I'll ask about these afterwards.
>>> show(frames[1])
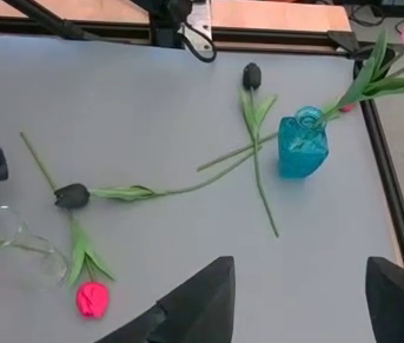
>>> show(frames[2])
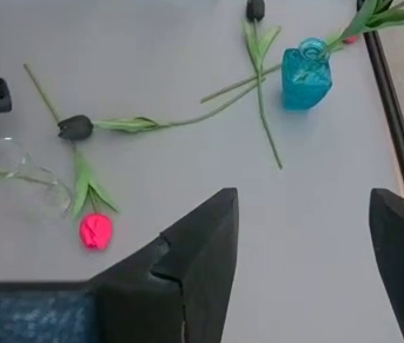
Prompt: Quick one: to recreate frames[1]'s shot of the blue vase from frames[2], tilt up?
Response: yes

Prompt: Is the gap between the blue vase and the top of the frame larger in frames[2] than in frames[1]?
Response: no

